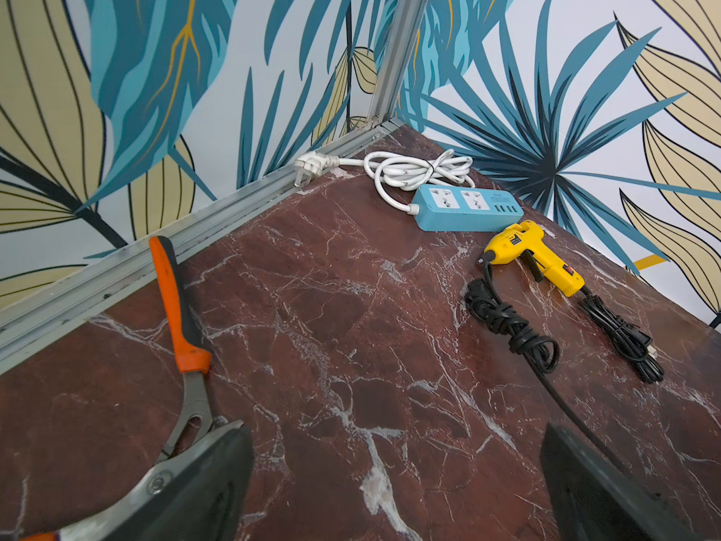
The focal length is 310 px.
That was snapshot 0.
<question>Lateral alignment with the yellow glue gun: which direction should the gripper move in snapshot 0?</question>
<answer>Right.</answer>
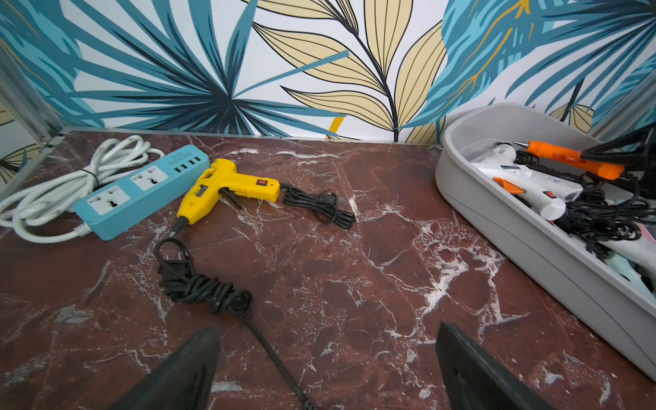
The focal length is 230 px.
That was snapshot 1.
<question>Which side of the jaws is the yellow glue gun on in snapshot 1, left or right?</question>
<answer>Left.</answer>
